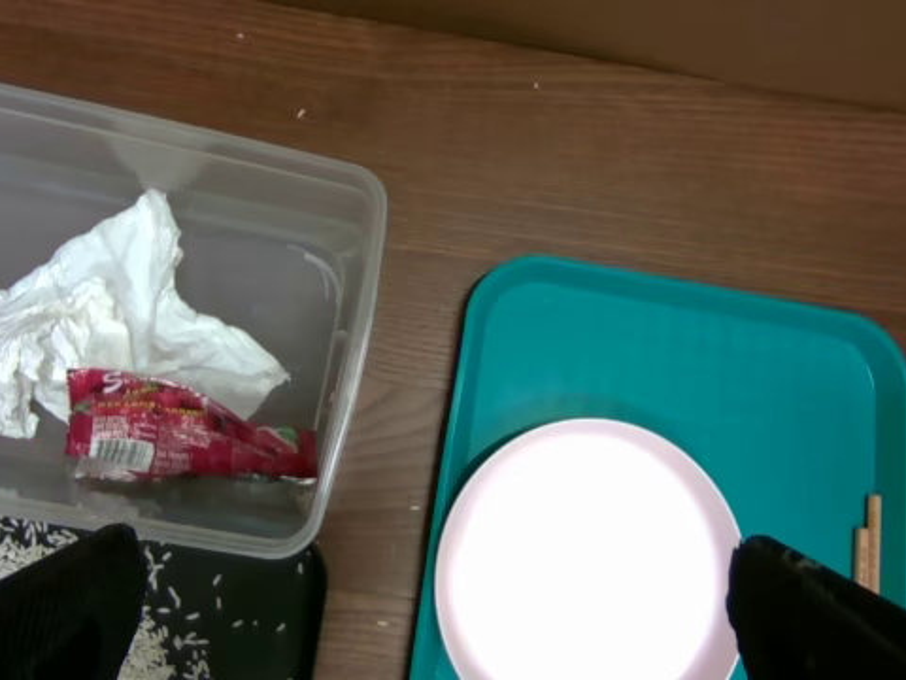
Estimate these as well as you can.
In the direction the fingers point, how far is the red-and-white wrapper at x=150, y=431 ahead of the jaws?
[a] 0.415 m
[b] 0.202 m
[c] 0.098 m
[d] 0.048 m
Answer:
[b] 0.202 m
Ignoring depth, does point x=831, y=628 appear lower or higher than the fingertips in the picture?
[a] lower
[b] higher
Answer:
[a] lower
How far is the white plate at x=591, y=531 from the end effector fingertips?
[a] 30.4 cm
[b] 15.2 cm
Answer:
[a] 30.4 cm
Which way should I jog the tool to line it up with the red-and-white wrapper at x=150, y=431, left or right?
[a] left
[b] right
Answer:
[a] left
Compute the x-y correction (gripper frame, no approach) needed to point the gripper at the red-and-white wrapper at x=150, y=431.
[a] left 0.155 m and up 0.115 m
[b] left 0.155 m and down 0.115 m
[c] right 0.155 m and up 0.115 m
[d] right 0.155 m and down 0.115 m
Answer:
[b] left 0.155 m and down 0.115 m
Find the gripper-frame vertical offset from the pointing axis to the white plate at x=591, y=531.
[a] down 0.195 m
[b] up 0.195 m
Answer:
[a] down 0.195 m
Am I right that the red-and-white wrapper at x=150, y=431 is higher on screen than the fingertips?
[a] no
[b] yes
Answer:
[b] yes
